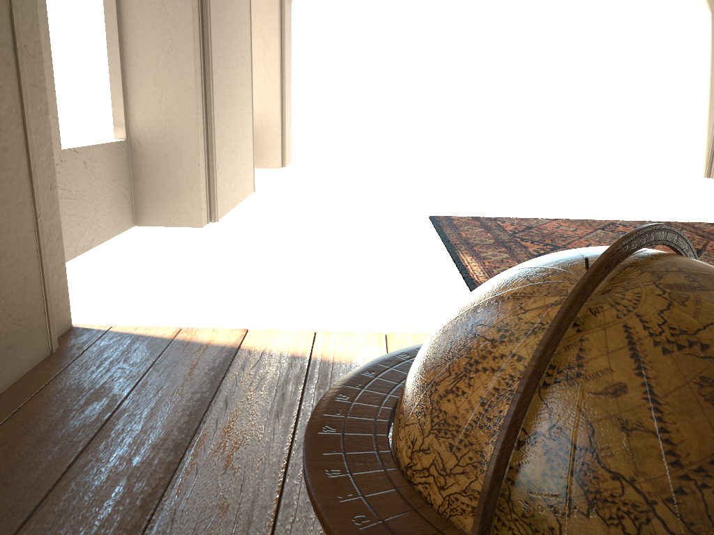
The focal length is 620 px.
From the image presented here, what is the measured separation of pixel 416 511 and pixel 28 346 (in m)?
3.51

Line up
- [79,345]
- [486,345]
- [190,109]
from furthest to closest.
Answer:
[190,109], [79,345], [486,345]

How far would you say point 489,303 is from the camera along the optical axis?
118 cm

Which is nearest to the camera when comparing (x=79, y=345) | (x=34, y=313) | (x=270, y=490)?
(x=270, y=490)

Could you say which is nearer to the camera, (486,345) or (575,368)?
(575,368)

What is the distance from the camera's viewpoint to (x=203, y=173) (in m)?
8.28

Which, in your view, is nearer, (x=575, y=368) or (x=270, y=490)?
(x=575, y=368)

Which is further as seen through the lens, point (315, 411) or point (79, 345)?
point (79, 345)

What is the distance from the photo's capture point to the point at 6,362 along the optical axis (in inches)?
142

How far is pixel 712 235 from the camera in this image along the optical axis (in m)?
8.54

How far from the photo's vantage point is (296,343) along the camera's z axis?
440 cm

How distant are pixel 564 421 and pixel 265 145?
1546 cm

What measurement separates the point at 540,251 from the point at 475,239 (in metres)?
0.88

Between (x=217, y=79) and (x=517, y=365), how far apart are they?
8.40 m

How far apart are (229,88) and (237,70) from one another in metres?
0.75

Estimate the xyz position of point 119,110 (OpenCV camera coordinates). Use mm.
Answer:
(-3003, -2145, 7821)

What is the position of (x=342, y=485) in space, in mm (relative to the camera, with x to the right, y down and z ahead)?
(-26, 373, 1117)

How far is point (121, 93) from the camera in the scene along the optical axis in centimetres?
777

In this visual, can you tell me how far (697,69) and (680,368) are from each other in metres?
19.0

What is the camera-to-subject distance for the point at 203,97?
813 cm

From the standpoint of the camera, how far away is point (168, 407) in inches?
135

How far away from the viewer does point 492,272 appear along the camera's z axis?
6311 millimetres

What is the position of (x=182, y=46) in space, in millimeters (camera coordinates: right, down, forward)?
(-2172, -2906, 7687)
